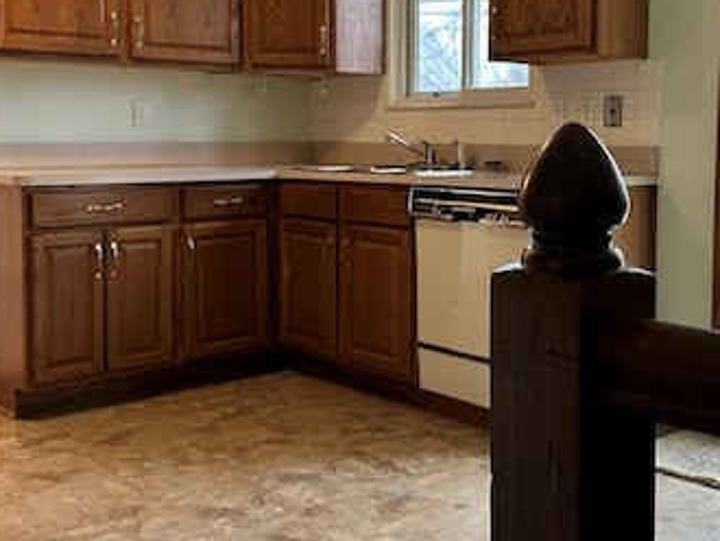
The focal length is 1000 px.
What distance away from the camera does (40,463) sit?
3306mm

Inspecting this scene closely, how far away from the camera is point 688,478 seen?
3.04 metres

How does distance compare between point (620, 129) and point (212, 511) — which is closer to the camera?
point (212, 511)

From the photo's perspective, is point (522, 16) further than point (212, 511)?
Yes

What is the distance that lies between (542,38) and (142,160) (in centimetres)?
197

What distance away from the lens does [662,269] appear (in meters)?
3.52

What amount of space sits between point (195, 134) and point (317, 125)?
65cm

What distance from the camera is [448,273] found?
3617mm

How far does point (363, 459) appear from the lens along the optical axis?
10.8 feet

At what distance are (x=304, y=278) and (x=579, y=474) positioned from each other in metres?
3.58

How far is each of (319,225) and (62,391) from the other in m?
1.18

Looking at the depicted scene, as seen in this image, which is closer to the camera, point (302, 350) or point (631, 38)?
point (631, 38)

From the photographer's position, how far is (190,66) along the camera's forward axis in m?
4.38

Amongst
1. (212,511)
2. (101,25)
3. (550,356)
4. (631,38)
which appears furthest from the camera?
(101,25)

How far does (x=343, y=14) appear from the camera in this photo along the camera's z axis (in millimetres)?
4421

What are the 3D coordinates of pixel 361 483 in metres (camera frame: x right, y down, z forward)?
(0.01, 0.64, 3.07)

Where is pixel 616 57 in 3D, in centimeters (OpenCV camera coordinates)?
(90, -75, 343)

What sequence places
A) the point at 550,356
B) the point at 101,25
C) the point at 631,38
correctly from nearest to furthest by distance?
the point at 550,356 < the point at 631,38 < the point at 101,25

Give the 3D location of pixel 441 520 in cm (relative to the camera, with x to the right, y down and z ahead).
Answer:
(23, 68, 276)

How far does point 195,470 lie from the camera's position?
127 inches

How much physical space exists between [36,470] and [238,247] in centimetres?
133

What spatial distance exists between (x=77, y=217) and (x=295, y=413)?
109 centimetres

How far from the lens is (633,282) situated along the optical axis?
0.71 metres
